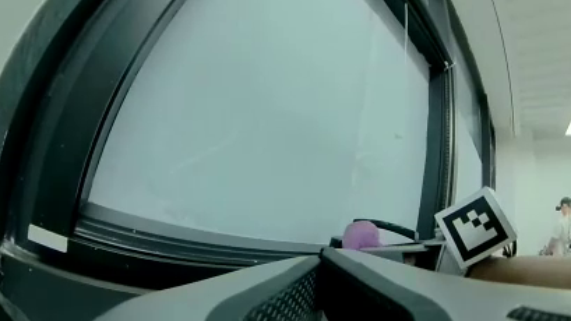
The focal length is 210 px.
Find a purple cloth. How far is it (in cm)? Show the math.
Pixel: (360, 233)
Endpoints: (343, 237), (379, 232)
Size in the image = sqrt((379 - 343)^2 + (237 - 232)^2) = 36 px
Actual size: about 5.7 cm
Distance from the camera = focal length * actual size / size in the image = 210 * 5.7 / 36 = 33.2 cm
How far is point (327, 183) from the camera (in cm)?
38.6
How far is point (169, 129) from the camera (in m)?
0.218
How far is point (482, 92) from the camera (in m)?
2.115
